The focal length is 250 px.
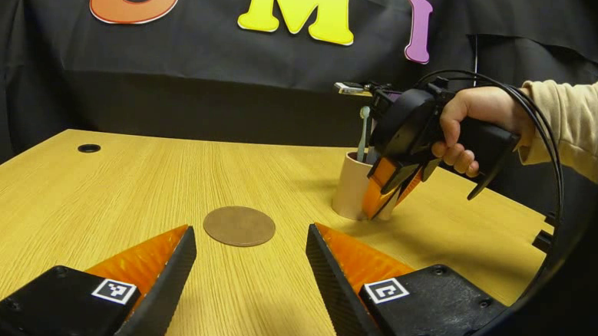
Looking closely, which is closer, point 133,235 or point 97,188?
point 133,235

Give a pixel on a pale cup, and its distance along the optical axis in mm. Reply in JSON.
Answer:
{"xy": [351, 187], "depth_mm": 350}

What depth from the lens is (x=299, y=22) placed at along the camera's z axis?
55.8 cm

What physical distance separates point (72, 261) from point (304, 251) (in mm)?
248

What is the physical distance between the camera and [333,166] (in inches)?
22.81

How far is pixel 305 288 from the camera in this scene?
215 millimetres

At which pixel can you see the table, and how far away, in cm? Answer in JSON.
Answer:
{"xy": [112, 178], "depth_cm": 30.4}

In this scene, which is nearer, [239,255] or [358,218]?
[239,255]

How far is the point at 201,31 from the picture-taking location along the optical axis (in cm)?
47.3

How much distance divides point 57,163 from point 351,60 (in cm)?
78.9

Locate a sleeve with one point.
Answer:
[573, 117]

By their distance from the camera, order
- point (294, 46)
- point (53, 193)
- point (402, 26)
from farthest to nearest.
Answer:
point (402, 26) → point (294, 46) → point (53, 193)

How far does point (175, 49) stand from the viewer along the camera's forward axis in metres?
0.464

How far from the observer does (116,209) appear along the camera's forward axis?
0.242 metres

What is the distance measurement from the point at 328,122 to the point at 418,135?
0.483 m

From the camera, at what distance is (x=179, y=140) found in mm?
550

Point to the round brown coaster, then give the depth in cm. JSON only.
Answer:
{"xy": [239, 225], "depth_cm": 29.1}

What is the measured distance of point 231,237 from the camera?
10.42 inches

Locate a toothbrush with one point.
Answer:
[365,125]

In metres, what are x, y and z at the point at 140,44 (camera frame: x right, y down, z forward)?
(-0.367, -0.324, 0.421)

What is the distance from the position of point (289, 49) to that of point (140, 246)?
628 mm

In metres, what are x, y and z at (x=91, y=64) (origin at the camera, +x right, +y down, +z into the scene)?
(-0.490, -0.268, 0.379)
